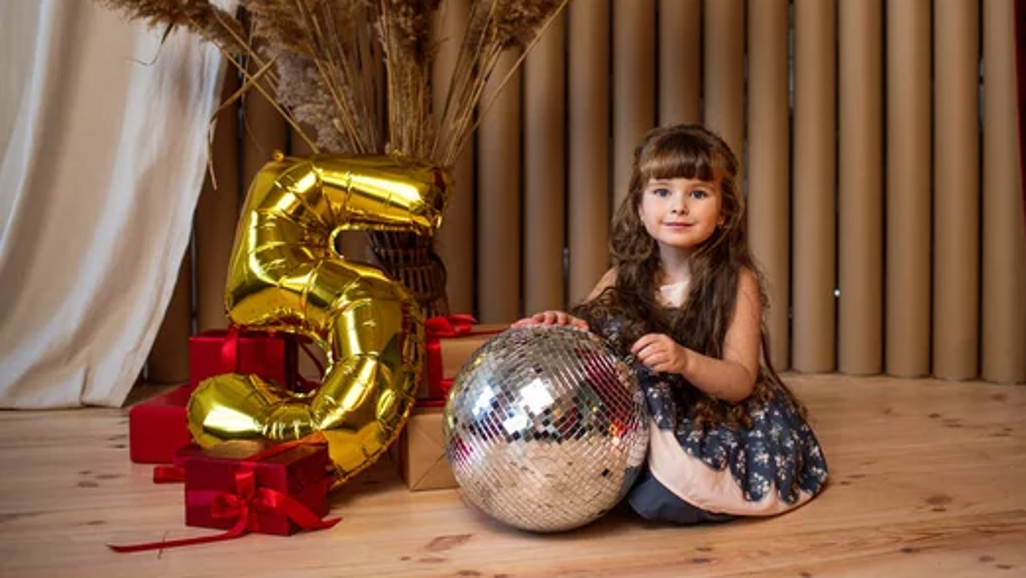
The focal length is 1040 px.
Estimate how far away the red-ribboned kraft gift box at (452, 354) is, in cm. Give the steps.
Opposite edges: (493, 324), (426, 405)
Physical span ≈ 17.5 cm
Apparent span = √((493 - 426)² + (405 - 324)²) = 105 px
Distance from the camera = focal length × physical span / apparent span = 1040 × 17.5 / 105 = 173.3 cm
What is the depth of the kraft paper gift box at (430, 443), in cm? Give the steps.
Opposite edges: (418, 407), (430, 490)
Physical span ≈ 13.0 cm
Apparent span = √((430 - 418)² + (490 - 407)²) = 84 px
Distance from the camera = focal length × physical span / apparent span = 1040 × 13.0 / 84 = 161.0 cm
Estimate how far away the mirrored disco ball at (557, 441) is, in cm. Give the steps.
Opposite edges: (542, 324), (542, 533)
Physical span ≈ 26.6 cm
Apparent span = 533 - 324 = 209 px
Distance from the camera = focal length × physical span / apparent span = 1040 × 26.6 / 209 = 132.4 cm
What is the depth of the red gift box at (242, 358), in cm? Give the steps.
Opposite edges: (187, 356), (297, 359)
Physical span ≈ 18.6 cm
Apparent span = √((297 - 187)² + (359 - 356)²) = 110 px
Distance from the camera = focal length × physical span / apparent span = 1040 × 18.6 / 110 = 175.9 cm
